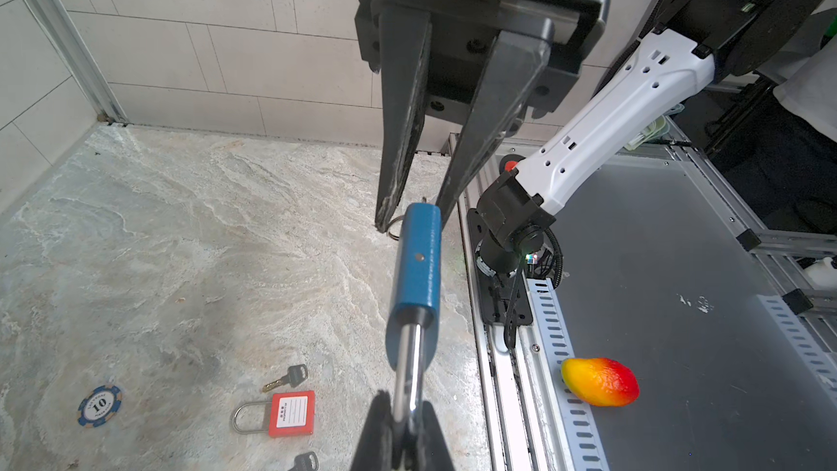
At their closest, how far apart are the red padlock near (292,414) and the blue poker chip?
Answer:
13.3 cm
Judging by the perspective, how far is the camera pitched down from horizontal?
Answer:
51°
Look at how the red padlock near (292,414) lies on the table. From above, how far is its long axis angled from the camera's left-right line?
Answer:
4°
